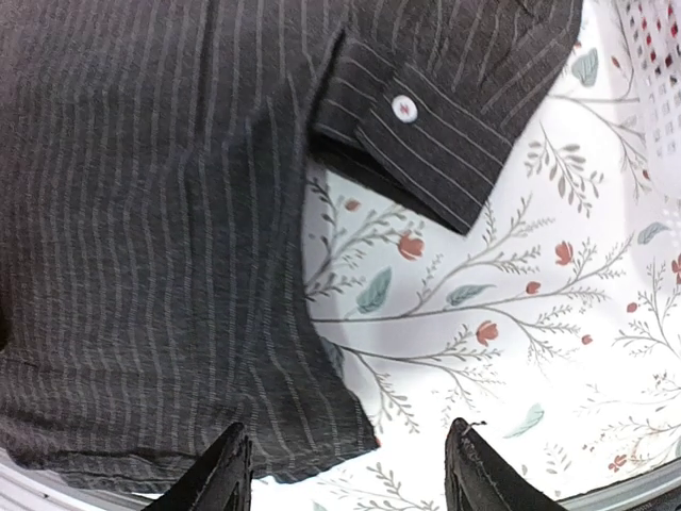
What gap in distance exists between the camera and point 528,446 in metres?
0.160

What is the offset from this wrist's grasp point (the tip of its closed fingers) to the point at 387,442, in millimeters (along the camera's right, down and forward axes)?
(21, 42, 70)

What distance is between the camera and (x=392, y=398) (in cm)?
16.3

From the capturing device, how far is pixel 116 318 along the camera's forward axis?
0.554 feet

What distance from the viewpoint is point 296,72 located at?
0.527ft

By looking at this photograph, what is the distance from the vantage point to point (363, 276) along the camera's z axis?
0.163 meters

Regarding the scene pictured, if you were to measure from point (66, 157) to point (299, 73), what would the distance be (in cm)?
14.7

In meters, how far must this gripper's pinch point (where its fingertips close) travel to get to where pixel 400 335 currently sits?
0.075

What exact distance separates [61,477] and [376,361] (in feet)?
0.683

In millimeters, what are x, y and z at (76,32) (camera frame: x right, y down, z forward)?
(-183, -151, 169)

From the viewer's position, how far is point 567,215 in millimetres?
158

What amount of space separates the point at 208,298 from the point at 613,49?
0.895ft

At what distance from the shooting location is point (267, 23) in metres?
0.163

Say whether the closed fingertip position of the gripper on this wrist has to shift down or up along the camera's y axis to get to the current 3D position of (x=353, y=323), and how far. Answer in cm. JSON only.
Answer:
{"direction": "up", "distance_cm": 2.1}

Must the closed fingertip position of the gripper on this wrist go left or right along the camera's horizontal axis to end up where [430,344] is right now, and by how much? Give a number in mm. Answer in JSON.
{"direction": "right", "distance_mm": 40}

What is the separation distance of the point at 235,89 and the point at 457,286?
0.144 metres

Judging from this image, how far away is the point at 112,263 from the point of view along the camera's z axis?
168mm

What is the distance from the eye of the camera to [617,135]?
0.510ft

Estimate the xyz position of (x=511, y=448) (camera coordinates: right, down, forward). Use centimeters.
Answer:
(9.1, 10.5, 16.1)

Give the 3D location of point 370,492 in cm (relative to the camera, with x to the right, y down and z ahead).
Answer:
(1.5, 12.7, 16.5)

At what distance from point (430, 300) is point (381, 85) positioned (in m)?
0.099
